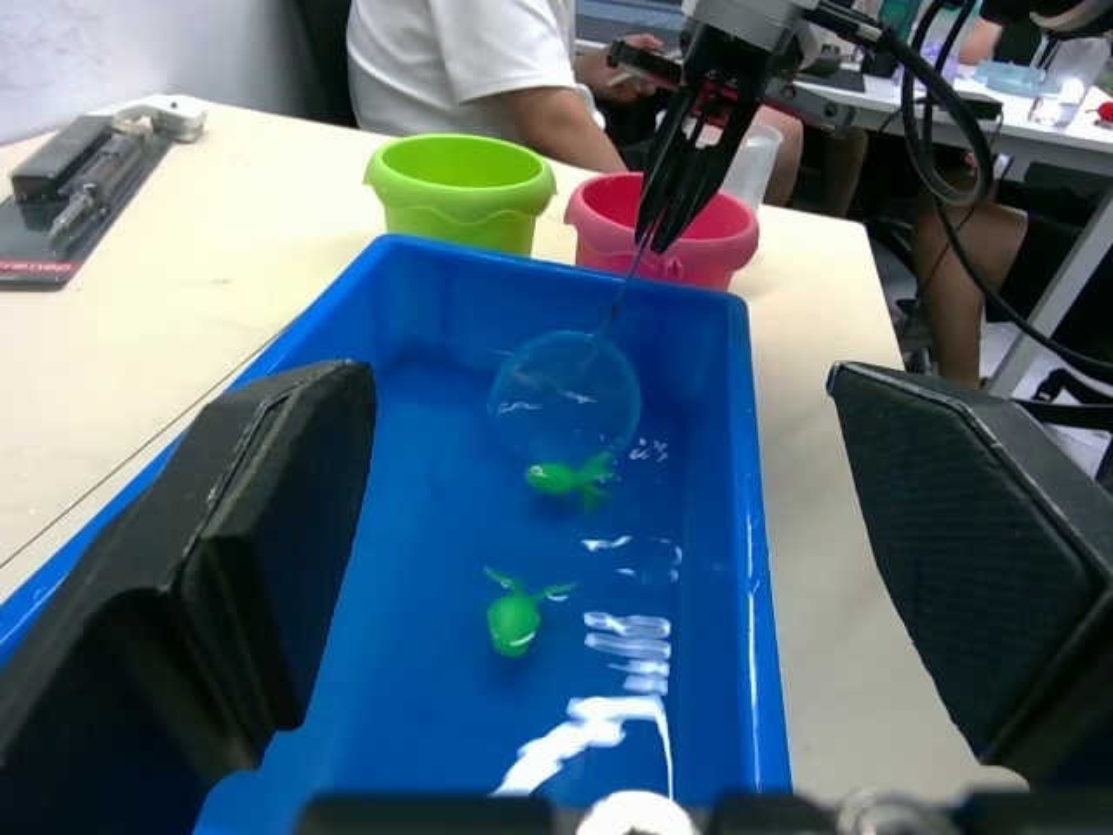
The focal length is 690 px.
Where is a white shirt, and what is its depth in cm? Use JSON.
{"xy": [426, 60], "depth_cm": 86.1}
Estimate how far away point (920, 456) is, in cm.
7.6
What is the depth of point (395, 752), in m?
0.211
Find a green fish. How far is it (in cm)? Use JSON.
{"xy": [553, 479], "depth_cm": 30.6}
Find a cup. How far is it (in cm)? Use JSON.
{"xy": [484, 169], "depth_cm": 48.1}
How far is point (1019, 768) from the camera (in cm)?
6.3
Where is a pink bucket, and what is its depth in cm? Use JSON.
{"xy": [717, 244], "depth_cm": 34.6}
